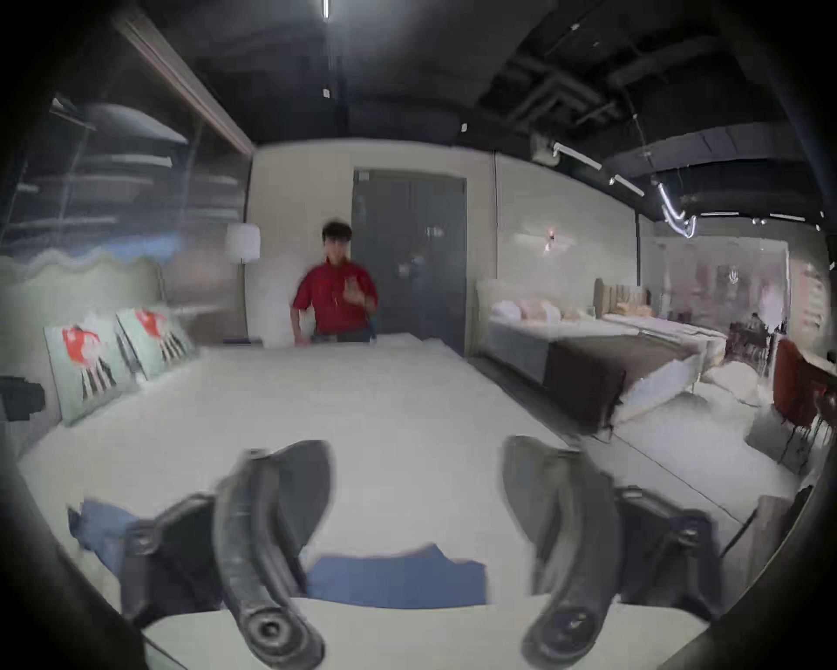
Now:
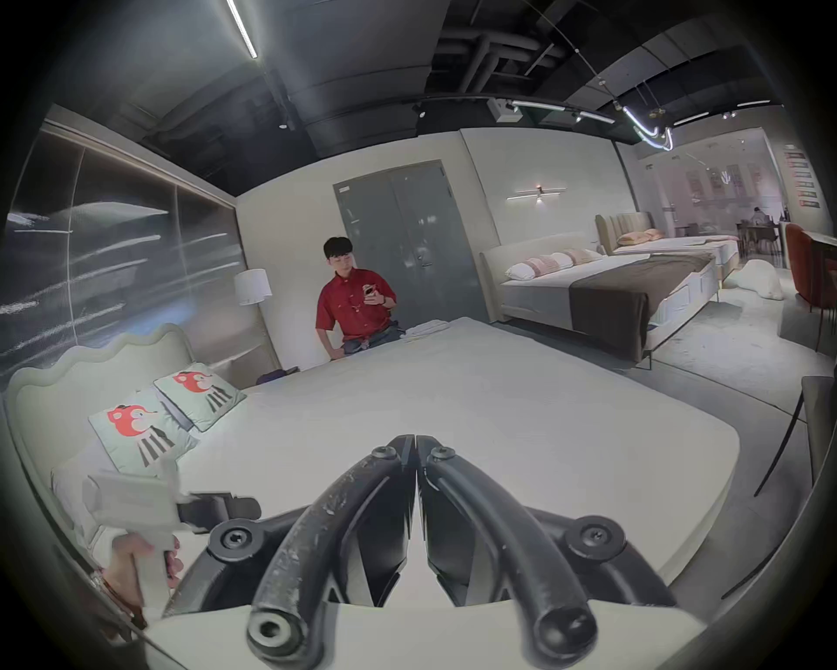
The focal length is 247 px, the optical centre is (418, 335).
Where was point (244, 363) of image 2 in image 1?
[212, 319]
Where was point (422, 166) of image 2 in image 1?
[446, 178]
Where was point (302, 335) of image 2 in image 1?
[275, 309]
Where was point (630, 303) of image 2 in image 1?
[605, 374]
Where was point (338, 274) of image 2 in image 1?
[328, 258]
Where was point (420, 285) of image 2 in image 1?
[406, 293]
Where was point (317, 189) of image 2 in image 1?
[337, 166]
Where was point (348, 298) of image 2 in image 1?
[331, 285]
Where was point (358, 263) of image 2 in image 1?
[352, 254]
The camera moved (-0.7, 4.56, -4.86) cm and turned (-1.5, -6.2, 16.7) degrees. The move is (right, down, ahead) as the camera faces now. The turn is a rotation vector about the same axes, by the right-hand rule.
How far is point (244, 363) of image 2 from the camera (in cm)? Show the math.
In image 1: (212, 319)
Lens distortion: too large to triangulate
Depth ≈ 210.5 cm
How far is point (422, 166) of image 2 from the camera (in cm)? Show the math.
In image 1: (446, 178)
Lens distortion: too large to triangulate
Depth ≈ 275.4 cm
